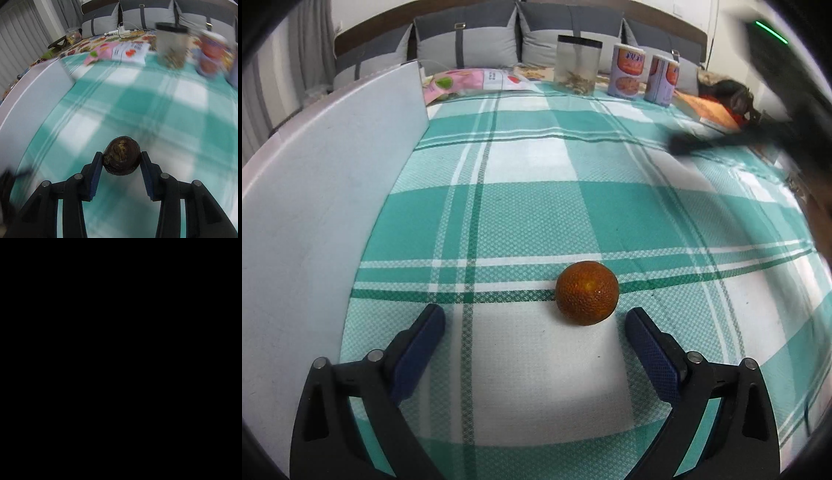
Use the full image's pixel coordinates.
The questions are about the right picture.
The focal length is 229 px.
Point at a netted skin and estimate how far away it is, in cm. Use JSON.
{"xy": [586, 293], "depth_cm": 10.1}
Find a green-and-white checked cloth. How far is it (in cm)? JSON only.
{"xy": [523, 218], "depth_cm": 15.6}
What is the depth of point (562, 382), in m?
0.094
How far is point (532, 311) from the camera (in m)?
0.117
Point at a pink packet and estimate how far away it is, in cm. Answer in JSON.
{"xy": [464, 83], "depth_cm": 31.6}
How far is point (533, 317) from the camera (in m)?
0.114
